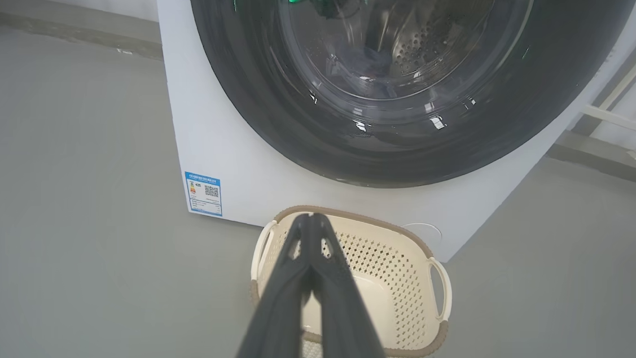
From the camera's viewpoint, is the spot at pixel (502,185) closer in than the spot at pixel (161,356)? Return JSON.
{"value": false}
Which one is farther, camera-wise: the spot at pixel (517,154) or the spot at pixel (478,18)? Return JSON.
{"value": "spot at pixel (517,154)"}
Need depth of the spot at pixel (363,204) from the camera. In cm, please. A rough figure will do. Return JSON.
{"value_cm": 54}
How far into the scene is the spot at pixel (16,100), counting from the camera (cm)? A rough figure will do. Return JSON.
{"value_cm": 66}
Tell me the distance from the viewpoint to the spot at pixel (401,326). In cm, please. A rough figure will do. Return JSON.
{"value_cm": 44}
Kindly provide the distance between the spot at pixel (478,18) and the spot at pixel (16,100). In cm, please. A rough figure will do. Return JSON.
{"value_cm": 103}
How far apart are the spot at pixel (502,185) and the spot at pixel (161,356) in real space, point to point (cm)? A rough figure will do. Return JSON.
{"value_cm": 61}
